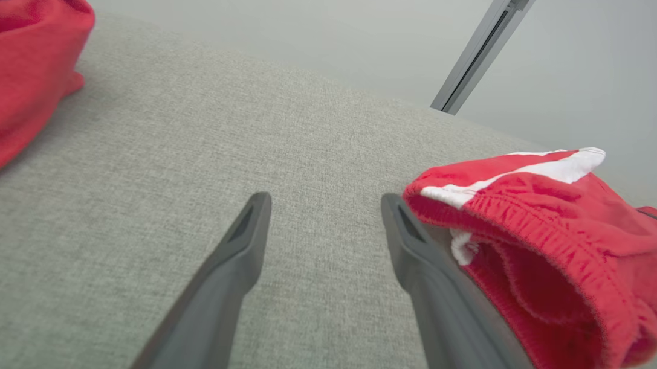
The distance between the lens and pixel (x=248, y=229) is 3.5 in.
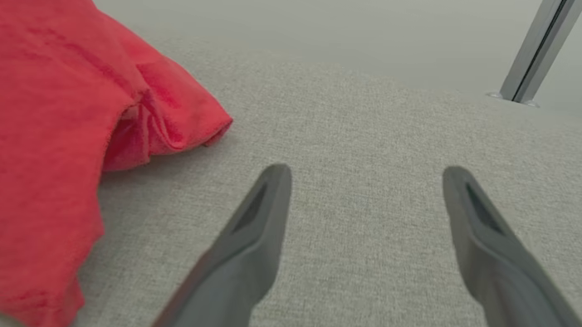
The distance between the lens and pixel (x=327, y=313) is 7.2 in.
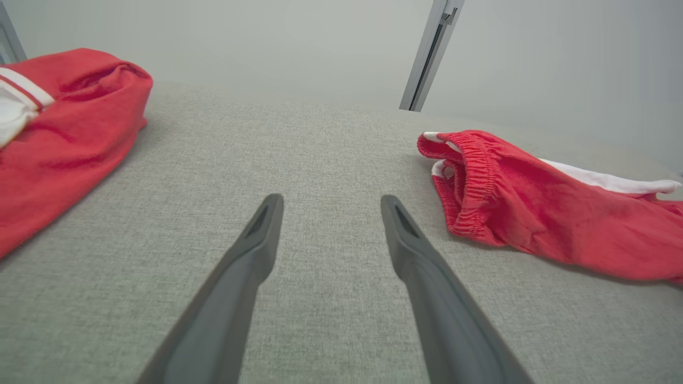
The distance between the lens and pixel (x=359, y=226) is 7.6 in.
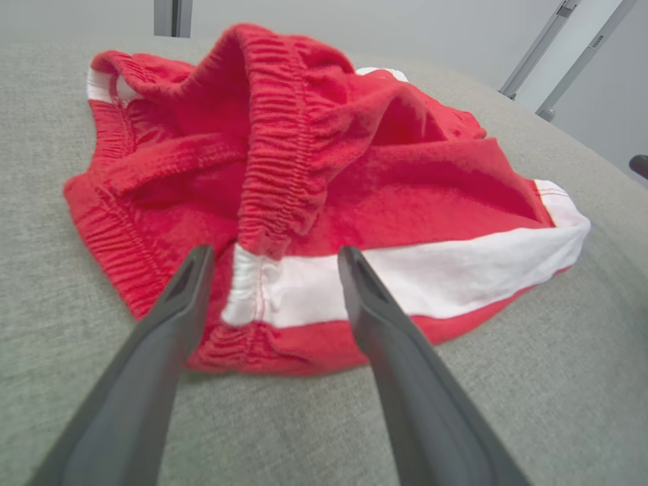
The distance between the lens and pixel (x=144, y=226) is 4.6 in.
